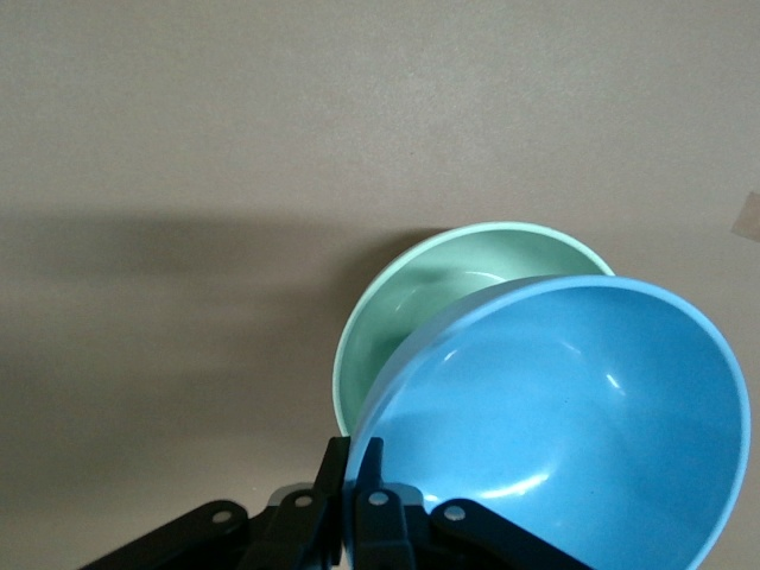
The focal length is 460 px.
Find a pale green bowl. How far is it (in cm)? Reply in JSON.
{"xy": [405, 321], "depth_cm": 21.6}
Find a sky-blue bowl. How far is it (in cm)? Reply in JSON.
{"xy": [571, 426], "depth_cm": 16.2}
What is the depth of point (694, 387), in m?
0.14
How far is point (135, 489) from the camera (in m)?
0.25
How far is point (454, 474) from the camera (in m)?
0.17
